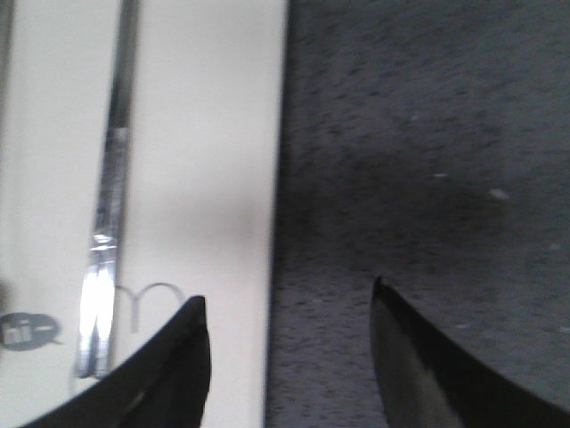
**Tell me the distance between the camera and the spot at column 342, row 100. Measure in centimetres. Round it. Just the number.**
21

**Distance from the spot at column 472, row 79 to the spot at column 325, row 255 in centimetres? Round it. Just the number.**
11

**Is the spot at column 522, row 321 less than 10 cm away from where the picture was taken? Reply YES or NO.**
NO.

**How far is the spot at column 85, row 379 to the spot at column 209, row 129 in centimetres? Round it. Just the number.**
13

